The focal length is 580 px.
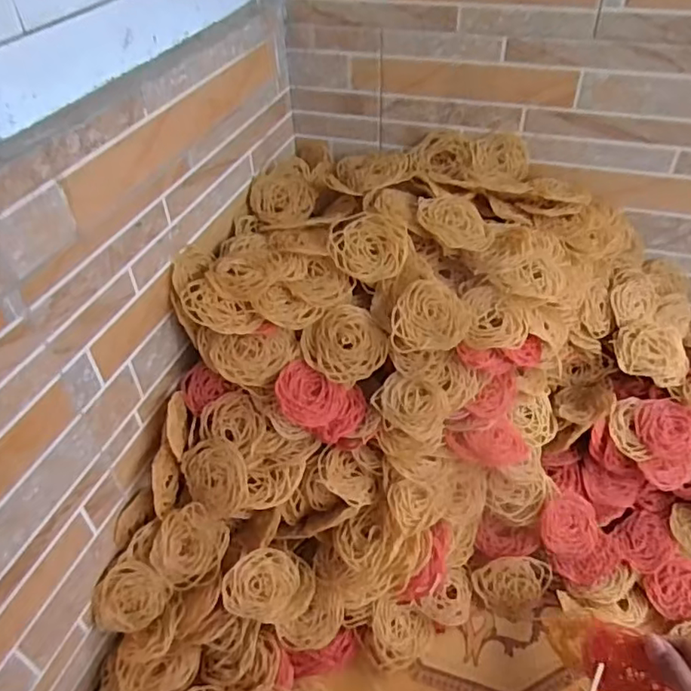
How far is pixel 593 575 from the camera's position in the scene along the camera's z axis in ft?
1.777

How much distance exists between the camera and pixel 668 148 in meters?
0.552

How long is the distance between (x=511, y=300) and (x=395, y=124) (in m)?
0.255

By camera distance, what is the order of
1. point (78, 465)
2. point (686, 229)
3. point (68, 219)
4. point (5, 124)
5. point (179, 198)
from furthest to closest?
point (686, 229) → point (179, 198) → point (78, 465) → point (68, 219) → point (5, 124)

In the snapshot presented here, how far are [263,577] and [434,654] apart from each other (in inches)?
6.91

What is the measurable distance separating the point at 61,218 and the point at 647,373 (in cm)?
52.2

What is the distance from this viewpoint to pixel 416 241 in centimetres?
52.8

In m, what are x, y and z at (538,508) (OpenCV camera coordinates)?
(0.182, 0.153, 0.544)

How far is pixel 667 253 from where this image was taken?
0.618m

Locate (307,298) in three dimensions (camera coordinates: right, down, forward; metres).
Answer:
(-0.032, -0.039, 0.482)

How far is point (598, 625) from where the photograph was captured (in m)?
0.452

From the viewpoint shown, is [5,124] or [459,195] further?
[459,195]

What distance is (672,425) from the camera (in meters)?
0.552

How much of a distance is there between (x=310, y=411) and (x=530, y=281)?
21.7 centimetres

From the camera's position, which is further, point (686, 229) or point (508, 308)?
point (686, 229)

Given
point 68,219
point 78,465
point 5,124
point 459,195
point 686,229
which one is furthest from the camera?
point 686,229

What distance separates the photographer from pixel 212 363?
48.2 cm

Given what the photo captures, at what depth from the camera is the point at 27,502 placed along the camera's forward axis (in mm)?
374

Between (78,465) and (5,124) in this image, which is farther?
(78,465)

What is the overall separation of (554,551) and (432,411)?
0.630ft

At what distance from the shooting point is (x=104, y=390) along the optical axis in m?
0.426

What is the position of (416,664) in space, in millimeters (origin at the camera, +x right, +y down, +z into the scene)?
(63, 281, 510)

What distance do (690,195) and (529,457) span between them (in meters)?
0.320
